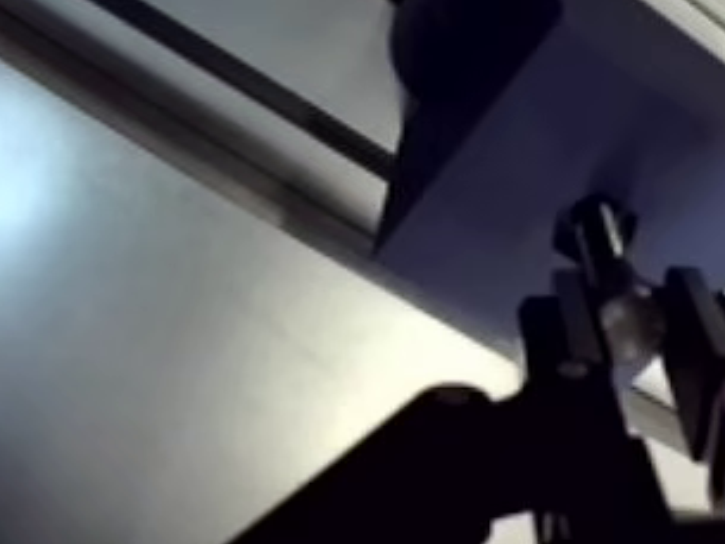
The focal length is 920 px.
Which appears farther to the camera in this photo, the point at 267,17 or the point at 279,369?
the point at 279,369

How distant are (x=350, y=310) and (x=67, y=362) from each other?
4.49 inches

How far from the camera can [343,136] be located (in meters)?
0.283

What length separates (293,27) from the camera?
0.257m

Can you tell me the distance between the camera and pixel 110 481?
36.7 centimetres

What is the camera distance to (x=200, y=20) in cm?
25.9

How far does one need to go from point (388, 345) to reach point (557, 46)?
14.8 centimetres

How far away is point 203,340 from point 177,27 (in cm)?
10.8

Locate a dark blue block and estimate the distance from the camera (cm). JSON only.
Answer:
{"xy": [569, 141], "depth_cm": 19.0}

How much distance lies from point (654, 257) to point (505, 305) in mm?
37

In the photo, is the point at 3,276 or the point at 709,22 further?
the point at 3,276

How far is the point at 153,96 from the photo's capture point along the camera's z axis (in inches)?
10.95

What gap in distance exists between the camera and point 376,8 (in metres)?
0.250

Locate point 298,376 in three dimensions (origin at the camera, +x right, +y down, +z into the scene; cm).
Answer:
(-2.3, 3.6, 31.8)

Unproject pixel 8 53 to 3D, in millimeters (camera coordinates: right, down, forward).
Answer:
(-111, -66, 263)

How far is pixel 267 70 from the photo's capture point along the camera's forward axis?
0.266 meters

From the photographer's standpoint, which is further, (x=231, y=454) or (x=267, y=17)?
(x=231, y=454)

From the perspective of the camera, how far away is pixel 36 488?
379mm
